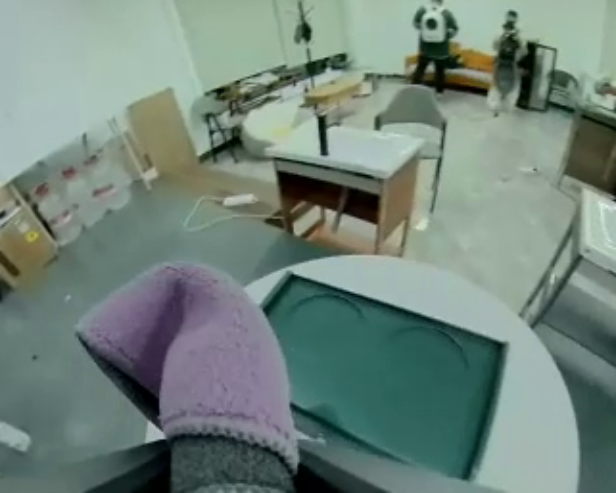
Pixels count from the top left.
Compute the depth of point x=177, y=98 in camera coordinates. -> 3.00m
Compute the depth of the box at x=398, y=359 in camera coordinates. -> 0.26m
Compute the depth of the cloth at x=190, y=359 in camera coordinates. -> 0.06m
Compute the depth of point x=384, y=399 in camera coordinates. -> 0.23m
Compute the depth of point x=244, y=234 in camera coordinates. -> 1.68m
